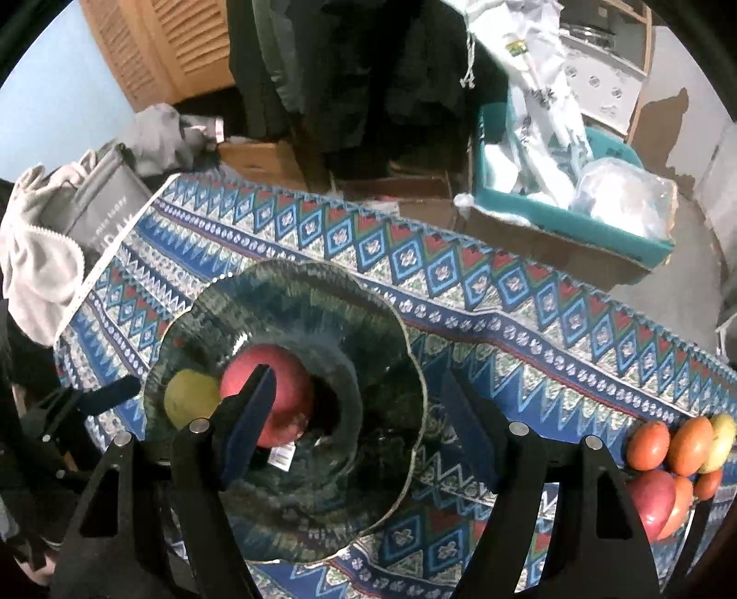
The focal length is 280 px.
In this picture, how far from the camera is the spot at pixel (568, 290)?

0.200 meters

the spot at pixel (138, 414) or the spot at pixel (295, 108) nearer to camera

The spot at pixel (138, 414)

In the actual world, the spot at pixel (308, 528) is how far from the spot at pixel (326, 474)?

0.053 meters

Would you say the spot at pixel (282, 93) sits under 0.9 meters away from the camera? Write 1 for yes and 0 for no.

1

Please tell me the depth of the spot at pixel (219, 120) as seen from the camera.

0.738 meters

